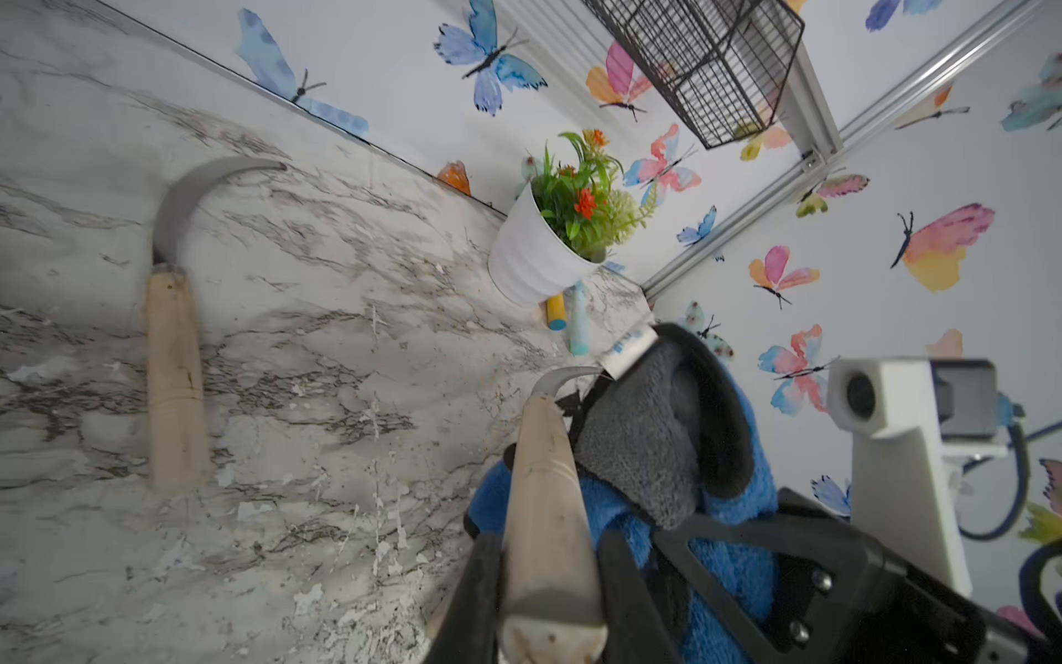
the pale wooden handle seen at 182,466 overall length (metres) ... 0.138
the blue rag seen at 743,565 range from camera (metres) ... 0.146
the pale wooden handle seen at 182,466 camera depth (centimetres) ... 19.3
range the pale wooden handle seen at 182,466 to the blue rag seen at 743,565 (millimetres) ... 269
